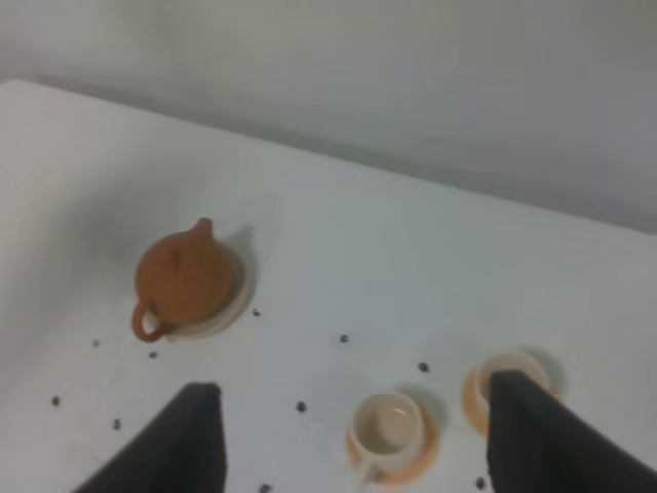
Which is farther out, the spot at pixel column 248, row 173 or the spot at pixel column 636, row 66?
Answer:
The spot at pixel column 248, row 173 is the more distant one.
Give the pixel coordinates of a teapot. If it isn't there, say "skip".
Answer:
column 186, row 280
